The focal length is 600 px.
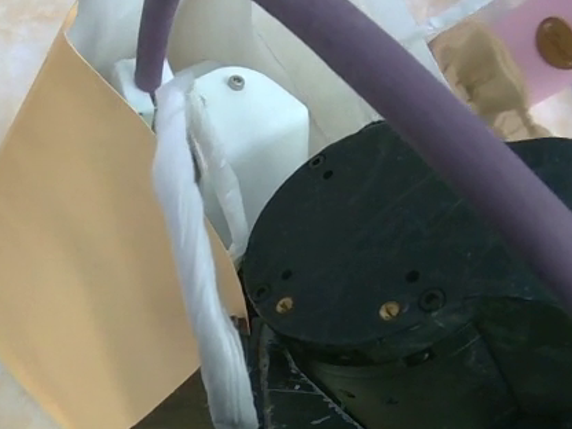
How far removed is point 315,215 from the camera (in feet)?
0.429

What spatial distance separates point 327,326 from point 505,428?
1.72 inches

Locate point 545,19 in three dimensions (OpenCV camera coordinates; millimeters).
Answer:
(255, -191, 616)

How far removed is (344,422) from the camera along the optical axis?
8.1 centimetres

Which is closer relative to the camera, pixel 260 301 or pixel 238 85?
pixel 260 301

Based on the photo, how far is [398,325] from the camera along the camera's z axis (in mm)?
101

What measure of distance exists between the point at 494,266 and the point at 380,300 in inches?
0.80

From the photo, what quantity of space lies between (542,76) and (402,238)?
23.74 inches

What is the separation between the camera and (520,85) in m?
0.585

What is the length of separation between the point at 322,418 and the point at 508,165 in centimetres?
4.3

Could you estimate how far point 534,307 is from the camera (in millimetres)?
92

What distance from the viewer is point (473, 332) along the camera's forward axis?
101 mm

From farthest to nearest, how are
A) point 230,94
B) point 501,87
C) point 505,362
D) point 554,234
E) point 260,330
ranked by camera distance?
1. point 501,87
2. point 230,94
3. point 260,330
4. point 505,362
5. point 554,234

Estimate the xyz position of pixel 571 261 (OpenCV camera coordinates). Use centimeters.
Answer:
(3.2, 0.5, 6.8)

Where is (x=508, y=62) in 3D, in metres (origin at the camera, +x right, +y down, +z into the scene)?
(0.210, -0.143, 0.588)

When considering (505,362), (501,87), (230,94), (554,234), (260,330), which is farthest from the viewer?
(501,87)

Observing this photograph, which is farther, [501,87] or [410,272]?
[501,87]

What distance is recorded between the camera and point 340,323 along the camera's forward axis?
0.354ft

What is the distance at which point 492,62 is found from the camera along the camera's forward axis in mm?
584

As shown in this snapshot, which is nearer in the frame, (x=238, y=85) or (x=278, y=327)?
(x=278, y=327)

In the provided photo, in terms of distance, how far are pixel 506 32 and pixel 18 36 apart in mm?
489

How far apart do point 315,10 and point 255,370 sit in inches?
2.44

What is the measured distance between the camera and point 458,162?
2.80 inches
